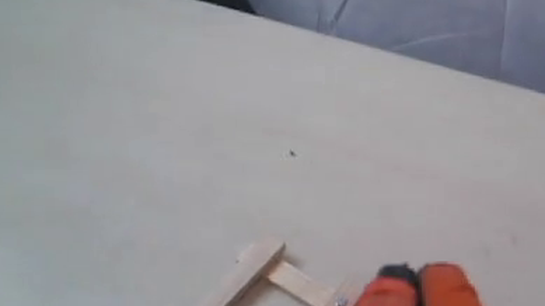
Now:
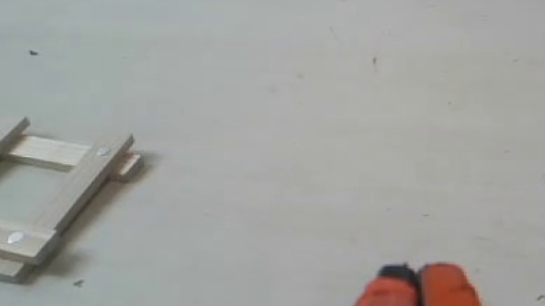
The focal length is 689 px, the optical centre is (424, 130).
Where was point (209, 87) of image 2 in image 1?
[432, 234]
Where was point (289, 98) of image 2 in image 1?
[501, 268]
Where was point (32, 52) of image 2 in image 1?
[292, 153]
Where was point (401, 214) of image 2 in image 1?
out of view
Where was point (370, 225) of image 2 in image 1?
out of view
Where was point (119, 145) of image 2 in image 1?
[354, 298]
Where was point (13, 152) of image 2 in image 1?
[270, 276]
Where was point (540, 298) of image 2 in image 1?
out of view
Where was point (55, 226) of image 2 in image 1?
out of view
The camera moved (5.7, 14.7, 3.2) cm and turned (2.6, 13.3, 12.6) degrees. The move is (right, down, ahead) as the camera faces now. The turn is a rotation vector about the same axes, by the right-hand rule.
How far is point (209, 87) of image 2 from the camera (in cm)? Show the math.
Same point in image 1: (432, 234)
Lens distortion: small
Without the rotation = (432, 234) rotated by (-2.6, -13.3, -12.6) degrees = (297, 282)
Disparity in y = 282 - 87 = 195 px
Pixels from centre = 282 - 130 = 152 px
Depth = (focal length * move down - pixels from centre * move ahead) / disparity = (689 * 14.7 - 152 * 3.2) / 195 = (10128.3 - 486.4) / 195 = 9641.9 / 195 = 49.4 cm
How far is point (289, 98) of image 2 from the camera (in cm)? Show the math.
Same point in image 1: (501, 268)
Lens distortion: small
Without the rotation = (501, 268) rotated by (-2.6, -13.3, -12.6) degrees = (374, 297)
Disparity in y = 297 - 98 = 199 px
Pixels from centre = 297 - 130 = 167 px
Depth = (focal length * move down - pixels from centre * move ahead) / disparity = (689 * 14.7 - 167 * 3.2) / 199 = (10128.3 - 534.4) / 199 = 9593.9 / 199 = 48.2 cm
